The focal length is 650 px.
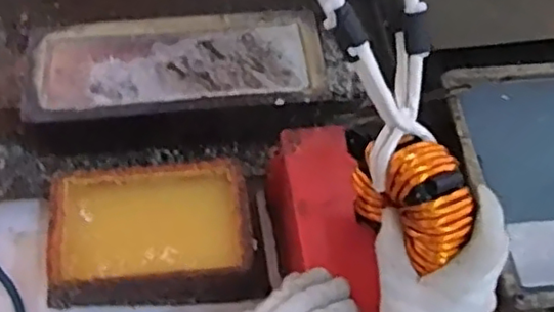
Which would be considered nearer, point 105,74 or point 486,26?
point 105,74

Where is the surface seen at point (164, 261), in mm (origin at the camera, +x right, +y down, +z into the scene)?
(-123, 115, 702)

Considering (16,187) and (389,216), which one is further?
(16,187)

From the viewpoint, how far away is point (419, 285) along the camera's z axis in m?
0.493

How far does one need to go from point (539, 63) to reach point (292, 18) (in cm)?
30.2

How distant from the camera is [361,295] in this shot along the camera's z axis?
1.886 feet

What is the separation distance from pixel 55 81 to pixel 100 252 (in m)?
0.200

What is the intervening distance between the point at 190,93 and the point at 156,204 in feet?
0.425

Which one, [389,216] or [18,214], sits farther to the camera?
[18,214]

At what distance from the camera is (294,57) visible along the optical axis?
0.759 m

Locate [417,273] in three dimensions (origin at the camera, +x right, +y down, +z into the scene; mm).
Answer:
(108, 91, 505)

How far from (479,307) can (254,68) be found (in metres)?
0.377

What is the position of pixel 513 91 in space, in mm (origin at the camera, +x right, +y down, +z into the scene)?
(280, -76, 790)

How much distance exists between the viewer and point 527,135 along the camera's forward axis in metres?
0.766

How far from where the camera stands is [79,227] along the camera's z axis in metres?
0.685

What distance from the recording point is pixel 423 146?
0.501 metres

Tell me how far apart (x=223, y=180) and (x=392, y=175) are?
254 mm

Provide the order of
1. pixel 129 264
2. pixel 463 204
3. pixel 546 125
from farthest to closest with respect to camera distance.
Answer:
1. pixel 546 125
2. pixel 129 264
3. pixel 463 204

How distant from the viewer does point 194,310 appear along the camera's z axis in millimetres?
675

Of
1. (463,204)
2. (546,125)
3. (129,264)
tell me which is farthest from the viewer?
(546,125)

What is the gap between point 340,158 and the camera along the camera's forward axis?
654 mm

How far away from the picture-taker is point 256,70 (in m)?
0.745

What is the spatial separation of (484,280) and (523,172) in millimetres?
297
